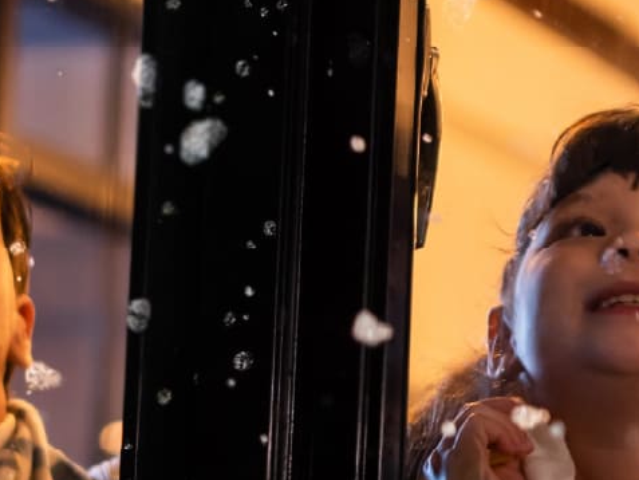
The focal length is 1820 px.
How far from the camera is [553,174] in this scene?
1.20 m

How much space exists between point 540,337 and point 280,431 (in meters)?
0.19

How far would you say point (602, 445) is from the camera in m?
1.18

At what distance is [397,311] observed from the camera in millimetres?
1234

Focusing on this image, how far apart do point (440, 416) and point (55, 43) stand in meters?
0.41

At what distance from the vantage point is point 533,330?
1201mm

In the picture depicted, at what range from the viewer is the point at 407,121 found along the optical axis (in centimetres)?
126

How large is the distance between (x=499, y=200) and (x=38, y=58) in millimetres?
378

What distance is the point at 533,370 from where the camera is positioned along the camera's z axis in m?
1.20

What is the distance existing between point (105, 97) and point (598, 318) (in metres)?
0.41

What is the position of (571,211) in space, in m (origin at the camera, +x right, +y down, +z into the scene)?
(0.17, -0.02, 1.19)

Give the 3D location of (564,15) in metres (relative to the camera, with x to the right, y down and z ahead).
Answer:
(0.17, -0.15, 1.22)

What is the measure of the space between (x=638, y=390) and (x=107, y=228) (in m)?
0.41

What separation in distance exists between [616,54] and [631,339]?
19cm

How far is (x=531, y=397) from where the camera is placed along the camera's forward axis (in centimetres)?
120

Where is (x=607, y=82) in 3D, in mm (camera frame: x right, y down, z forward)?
(191, -105, 1199)

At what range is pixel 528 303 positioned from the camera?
120 centimetres

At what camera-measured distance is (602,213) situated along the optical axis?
1187mm
